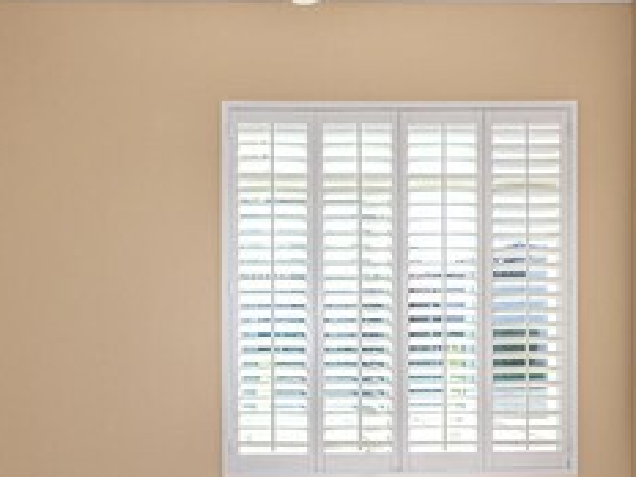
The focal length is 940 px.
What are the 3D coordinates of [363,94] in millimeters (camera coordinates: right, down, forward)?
(220, -697, 4747)

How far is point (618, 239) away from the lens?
4.75 meters

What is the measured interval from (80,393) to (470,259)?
6.63 ft

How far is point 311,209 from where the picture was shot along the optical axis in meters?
4.63

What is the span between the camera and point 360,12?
4794mm

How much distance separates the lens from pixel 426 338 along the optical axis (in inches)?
181

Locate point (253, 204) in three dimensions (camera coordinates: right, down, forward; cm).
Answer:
(-32, -16, 463)

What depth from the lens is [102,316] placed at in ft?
15.0

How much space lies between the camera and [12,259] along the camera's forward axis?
4.58 meters

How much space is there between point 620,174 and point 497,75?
788mm

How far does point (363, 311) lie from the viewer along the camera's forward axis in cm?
458

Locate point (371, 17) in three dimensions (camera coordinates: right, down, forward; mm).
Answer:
(260, -1075, 4792)

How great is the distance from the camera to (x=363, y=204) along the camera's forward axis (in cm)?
464

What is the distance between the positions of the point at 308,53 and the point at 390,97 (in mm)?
460

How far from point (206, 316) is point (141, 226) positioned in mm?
549

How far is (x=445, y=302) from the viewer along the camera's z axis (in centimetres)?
461

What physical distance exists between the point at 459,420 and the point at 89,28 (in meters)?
2.64

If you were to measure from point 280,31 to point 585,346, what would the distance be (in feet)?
7.12
